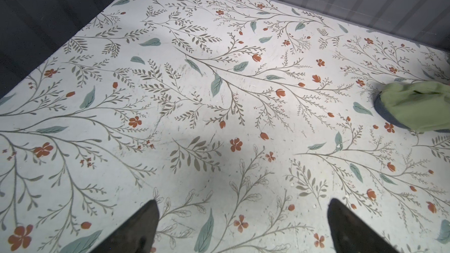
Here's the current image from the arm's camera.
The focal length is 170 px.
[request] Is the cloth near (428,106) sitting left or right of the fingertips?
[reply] Right.
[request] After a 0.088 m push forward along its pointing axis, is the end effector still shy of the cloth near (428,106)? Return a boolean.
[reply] True
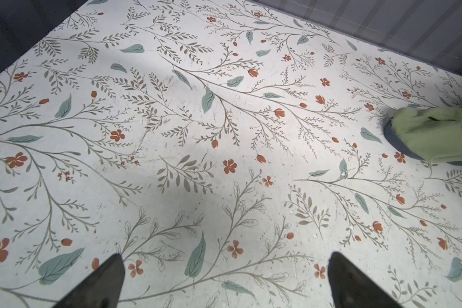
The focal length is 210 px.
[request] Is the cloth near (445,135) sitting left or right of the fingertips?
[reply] Right.
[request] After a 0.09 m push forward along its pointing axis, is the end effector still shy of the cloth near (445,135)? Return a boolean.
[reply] True
